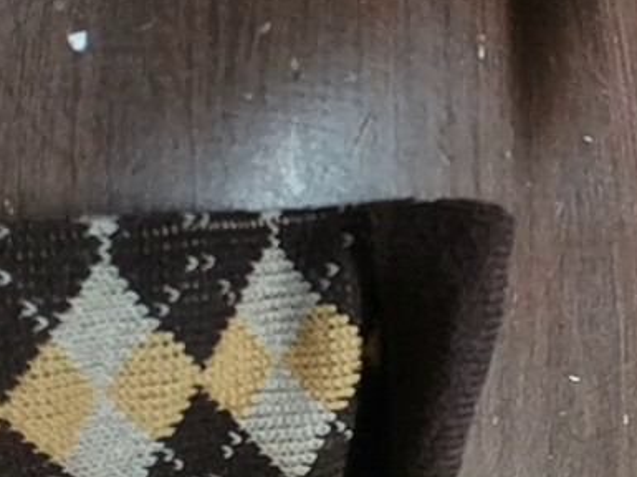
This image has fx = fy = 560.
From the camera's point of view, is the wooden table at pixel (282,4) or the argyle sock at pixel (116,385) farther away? The wooden table
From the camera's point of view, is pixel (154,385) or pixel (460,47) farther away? Pixel (460,47)
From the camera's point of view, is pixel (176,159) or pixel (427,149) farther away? Pixel (427,149)
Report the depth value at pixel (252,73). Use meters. Approx. 0.090 m
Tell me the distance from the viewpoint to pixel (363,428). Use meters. Approx. 0.088 m
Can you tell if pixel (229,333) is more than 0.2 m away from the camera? No
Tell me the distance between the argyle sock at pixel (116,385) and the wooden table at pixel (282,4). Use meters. Approx. 0.068 m
